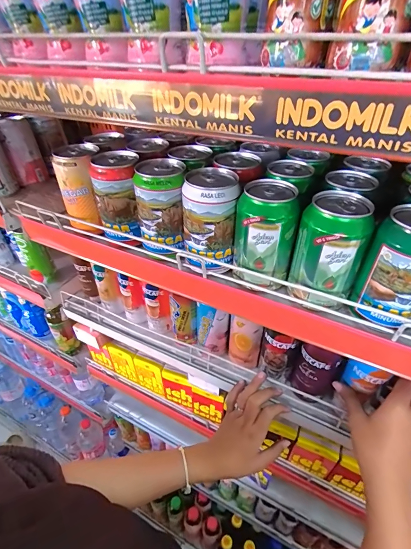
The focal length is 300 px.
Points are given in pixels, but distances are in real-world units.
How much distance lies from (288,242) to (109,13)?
0.262 m

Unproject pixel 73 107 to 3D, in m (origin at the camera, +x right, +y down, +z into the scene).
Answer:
(-0.135, -0.170, 0.309)

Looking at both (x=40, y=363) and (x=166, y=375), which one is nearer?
(x=166, y=375)

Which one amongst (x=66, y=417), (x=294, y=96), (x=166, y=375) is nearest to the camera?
(x=294, y=96)

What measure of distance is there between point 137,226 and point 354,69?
0.288m

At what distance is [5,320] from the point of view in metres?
0.895

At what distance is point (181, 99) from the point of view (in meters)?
0.247

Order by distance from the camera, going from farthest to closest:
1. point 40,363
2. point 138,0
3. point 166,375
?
point 40,363 > point 166,375 > point 138,0

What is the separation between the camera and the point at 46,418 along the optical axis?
1159mm

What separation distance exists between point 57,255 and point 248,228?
2.087 feet

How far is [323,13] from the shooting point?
0.665 feet

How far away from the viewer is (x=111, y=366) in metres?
0.693

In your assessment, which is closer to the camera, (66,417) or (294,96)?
(294,96)

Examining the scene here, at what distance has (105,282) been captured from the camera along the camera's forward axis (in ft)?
1.785

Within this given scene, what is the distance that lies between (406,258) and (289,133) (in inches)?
5.56

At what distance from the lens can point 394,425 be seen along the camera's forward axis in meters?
0.333

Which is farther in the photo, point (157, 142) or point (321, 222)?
point (157, 142)

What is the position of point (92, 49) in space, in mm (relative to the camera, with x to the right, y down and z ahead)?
(-108, -214, 288)

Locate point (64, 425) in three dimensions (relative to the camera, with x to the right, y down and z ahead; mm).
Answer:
(-544, 585, 1167)

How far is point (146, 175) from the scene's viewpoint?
33.7cm

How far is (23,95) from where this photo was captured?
1.110 feet

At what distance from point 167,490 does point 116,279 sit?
329 millimetres

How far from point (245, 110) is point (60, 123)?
0.521 meters
